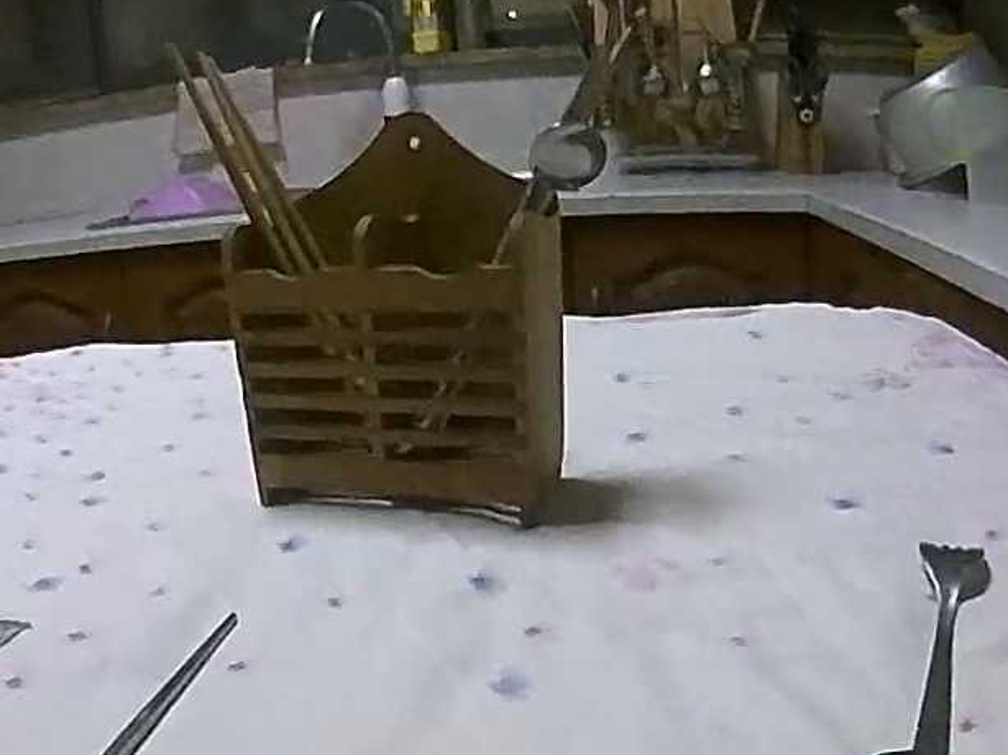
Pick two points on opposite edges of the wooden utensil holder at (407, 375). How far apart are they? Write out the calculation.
Actual size ≈ 18.9 cm
Edges: (393, 120), (393, 503)
Size in the image = 503 - 120 = 383 px
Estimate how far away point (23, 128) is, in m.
2.070
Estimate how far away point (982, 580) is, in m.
0.348
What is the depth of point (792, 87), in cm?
162.3
